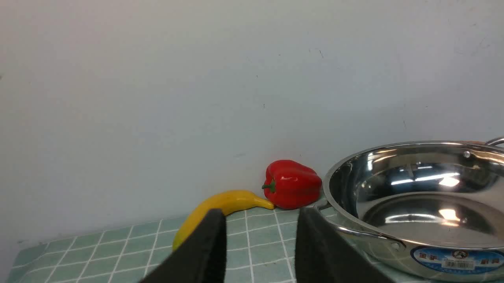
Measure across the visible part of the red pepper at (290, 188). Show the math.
True size: about 7.9 cm
Edge pixels: (286, 209), (297, 162)
Size in the image = sqrt((297 - 286)^2 + (209 - 162)^2) = 48 px
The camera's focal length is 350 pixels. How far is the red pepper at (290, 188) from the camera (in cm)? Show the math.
Depth = focal length * true size / size in the image = 350 * 7.9 / 48 = 57.6 cm
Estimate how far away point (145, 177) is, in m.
0.621
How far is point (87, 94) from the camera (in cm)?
55.5
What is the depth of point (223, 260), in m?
0.107
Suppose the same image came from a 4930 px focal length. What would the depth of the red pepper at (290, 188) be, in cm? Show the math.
Depth = focal length * true size / size in the image = 4930 * 7.9 / 48 = 811.4 cm
